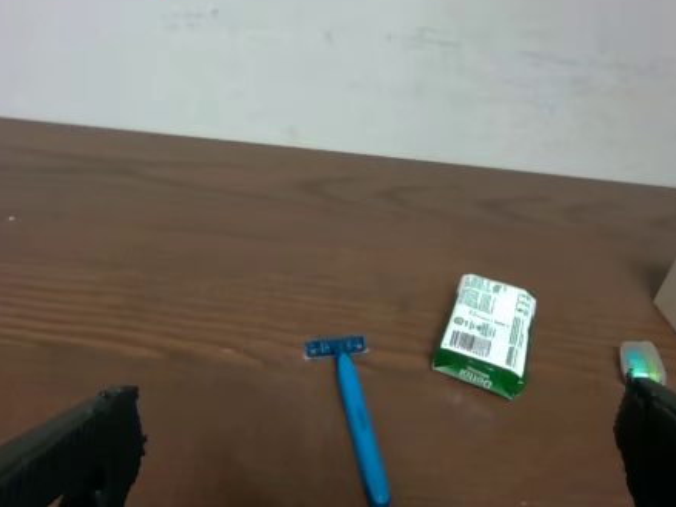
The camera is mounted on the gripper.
On the wrist camera, does the arm need to shift up or down to be pointed dead at the razor seen at (x=358, y=415)?
down
Camera distance of the razor seen at (x=358, y=415)? No need to be exact.
around 11 inches
